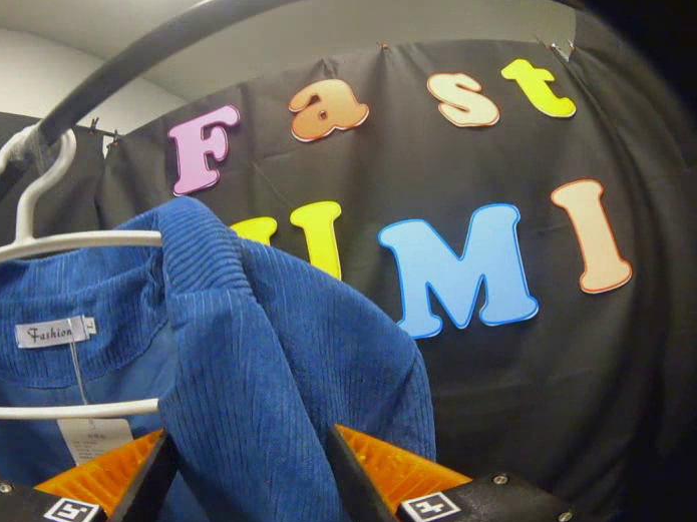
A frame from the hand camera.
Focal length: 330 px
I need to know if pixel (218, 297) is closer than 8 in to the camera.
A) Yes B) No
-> A) Yes
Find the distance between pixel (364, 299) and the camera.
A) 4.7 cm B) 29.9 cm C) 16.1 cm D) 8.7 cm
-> C) 16.1 cm
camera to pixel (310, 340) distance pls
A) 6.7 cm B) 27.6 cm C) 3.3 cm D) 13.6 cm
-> D) 13.6 cm
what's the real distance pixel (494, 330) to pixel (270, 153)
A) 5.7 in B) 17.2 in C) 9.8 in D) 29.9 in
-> D) 29.9 in
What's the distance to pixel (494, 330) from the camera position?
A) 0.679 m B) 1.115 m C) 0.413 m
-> A) 0.679 m
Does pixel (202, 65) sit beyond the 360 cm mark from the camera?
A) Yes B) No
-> B) No
